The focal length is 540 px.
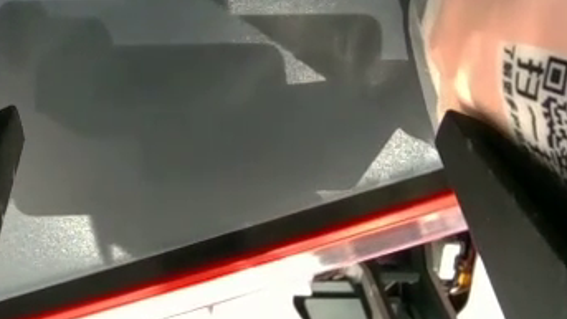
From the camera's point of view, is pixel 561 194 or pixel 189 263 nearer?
pixel 561 194

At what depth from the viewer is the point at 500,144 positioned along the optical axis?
0.384 feet

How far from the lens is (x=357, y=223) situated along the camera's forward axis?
0.528 ft

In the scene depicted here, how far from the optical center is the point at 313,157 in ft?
0.493

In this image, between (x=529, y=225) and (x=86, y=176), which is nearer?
(x=529, y=225)

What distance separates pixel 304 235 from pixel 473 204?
5.3 cm

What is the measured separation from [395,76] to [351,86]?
0.47 inches

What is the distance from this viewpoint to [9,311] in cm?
14.5

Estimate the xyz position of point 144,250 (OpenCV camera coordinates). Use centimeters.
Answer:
(-3.9, 2.5, 14.7)

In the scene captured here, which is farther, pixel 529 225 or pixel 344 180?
pixel 344 180

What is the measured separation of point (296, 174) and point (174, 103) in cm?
3.9

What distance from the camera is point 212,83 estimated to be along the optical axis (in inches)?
5.45

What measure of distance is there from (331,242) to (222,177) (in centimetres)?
3.9

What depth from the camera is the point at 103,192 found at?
0.459 feet

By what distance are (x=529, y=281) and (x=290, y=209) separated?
0.067 metres

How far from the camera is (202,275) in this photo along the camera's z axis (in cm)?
15.4

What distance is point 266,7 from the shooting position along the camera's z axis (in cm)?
13.6

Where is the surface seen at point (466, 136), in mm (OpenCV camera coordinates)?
(37, -5, 121)

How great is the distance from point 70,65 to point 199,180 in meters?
0.045

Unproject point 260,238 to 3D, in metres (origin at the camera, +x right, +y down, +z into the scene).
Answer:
(-0.007, 0.023, 0.156)

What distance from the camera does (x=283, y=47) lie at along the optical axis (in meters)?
0.140
